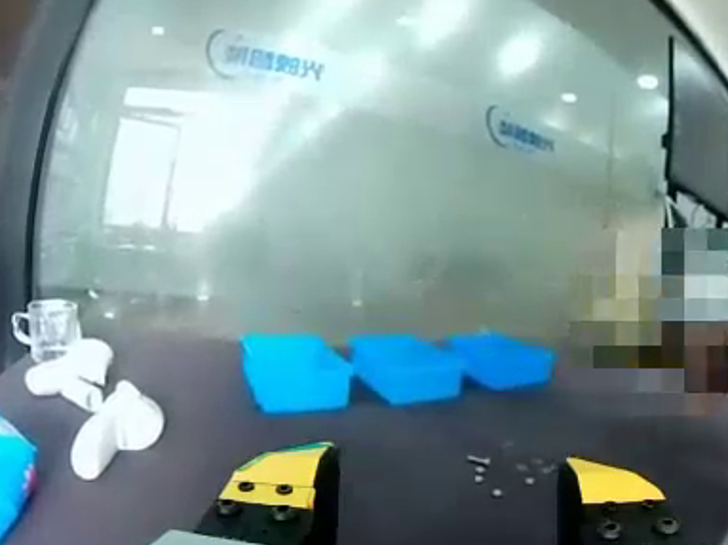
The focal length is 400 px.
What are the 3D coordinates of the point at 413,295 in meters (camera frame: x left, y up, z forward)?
(-0.107, -0.049, 0.869)

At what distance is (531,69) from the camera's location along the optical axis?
917 mm

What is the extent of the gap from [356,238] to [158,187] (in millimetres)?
401

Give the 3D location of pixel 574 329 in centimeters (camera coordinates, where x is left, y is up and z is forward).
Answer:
(-63.6, -17.4, 109.8)

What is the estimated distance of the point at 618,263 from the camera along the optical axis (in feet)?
3.787

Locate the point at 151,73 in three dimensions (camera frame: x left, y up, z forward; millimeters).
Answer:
(413, 358, 602)

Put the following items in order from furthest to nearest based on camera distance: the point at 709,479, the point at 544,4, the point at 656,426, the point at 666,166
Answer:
the point at 544,4, the point at 666,166, the point at 656,426, the point at 709,479

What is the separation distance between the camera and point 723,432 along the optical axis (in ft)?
1.172

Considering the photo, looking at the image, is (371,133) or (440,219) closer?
(371,133)

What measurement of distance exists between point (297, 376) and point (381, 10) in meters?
0.753

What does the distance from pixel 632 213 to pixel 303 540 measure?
1458 millimetres

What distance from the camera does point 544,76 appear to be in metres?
0.939

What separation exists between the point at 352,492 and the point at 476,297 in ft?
2.324

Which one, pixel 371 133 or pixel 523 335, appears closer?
pixel 371 133

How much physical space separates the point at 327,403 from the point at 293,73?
23.46 inches

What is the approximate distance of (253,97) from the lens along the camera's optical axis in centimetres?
68.6

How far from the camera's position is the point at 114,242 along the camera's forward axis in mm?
626

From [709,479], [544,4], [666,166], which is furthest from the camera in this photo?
[544,4]

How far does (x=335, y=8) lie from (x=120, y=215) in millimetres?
574

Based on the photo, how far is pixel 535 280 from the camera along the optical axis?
3.297ft

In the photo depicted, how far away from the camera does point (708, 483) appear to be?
0.823 feet

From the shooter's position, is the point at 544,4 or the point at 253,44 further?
the point at 544,4

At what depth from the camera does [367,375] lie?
54.8cm
